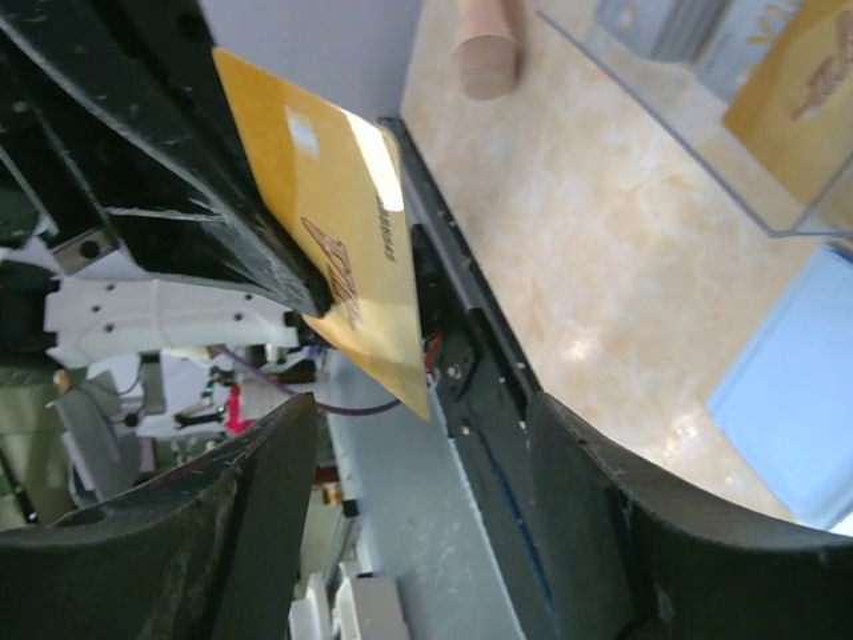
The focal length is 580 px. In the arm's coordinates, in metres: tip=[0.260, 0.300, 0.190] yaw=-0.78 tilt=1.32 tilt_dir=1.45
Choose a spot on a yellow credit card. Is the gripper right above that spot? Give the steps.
Yellow credit card: at (321, 154)
Going straight down, the gripper lands at: (833, 382)
Gap right in the picture ≈ 0.029 m, after correcting for the viewing angle (in raw pixels, the point is left of the landing spot)
Gap up in the picture ≈ 0.052 m
Picture right, in the arm's axes = (cos(yaw), sin(yaw)) = (cos(-0.78), sin(-0.78)) = (0.711, -0.703)
Picture up, in the arm's axes = (-sin(yaw), cos(yaw)) = (0.703, 0.711)
Move = gap right × picture right + gap up × picture up = 0.029 × (0.711, -0.703) + 0.052 × (0.703, 0.711) = (0.057, 0.017) m
Goal = tip + move = (0.260, 0.300) + (0.057, 0.017) = (0.317, 0.317) m
Distance to move = √(0.057² + 0.017²) = 0.059 m
Lined up (within 0.02 m)? 0.059 ≥ 0.02, so no
